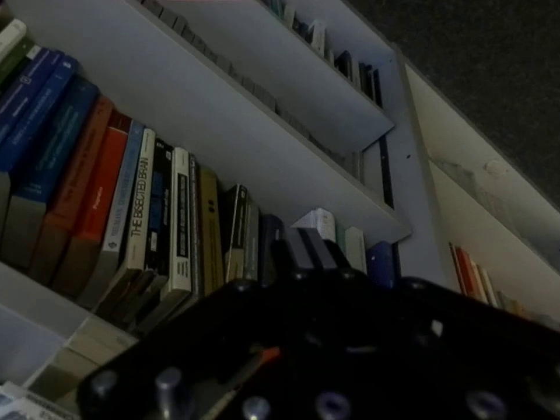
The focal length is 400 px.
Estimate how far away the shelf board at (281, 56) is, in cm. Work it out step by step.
Real span ≈ 12.4 cm
Edge pixels: (259, 83), (299, 37)
Span in pixels = sqrt((299 - 259)^2 + (83 - 37)^2) = 61 px
Distance from the camera = focal length * real span / span in pixels = 400 * 12.4 / 61 = 81.3 cm
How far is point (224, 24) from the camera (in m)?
0.803
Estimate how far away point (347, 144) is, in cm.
91.7
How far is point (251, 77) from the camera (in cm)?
86.3
